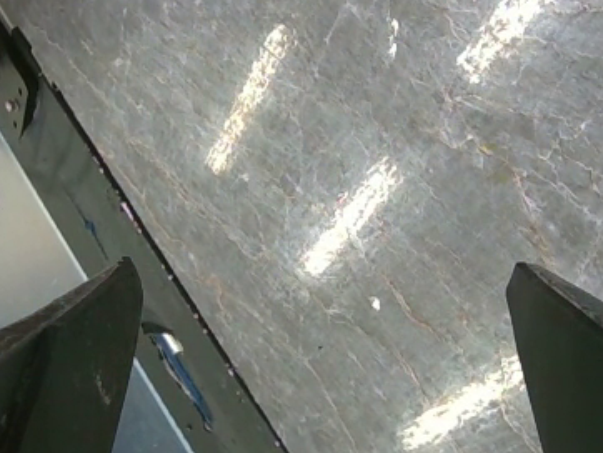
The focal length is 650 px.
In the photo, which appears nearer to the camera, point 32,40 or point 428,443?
point 428,443

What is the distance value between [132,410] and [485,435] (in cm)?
37.7

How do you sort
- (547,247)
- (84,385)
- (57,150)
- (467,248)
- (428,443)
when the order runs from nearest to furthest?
(84,385) < (547,247) < (467,248) < (428,443) < (57,150)

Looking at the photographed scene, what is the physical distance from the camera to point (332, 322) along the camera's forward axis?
33.7 cm

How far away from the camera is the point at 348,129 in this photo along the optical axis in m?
0.282

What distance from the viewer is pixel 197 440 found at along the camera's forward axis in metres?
0.500

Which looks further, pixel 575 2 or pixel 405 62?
pixel 405 62

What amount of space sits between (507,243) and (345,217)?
84mm

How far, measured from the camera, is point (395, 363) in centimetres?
31.2

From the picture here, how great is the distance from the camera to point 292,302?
1.174ft

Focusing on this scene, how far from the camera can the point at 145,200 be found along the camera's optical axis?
0.441 meters

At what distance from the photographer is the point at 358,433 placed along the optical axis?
35.3cm

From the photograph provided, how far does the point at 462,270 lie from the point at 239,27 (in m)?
0.157

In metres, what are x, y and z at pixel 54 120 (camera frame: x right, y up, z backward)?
(-0.188, 0.081, -0.502)

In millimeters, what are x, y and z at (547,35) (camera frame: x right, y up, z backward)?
(80, 62, -204)

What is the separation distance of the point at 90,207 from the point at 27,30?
141 millimetres

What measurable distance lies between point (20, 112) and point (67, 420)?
0.474 meters

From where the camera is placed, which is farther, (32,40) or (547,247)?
(32,40)

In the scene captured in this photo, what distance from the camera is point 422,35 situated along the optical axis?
9.39 inches

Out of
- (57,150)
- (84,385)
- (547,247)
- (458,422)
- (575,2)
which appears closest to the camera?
(84,385)

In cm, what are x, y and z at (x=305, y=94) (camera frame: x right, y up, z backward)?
(0.2, 6.1, -29.5)

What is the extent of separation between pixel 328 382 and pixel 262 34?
186 mm

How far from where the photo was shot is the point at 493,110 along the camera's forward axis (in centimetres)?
22.8
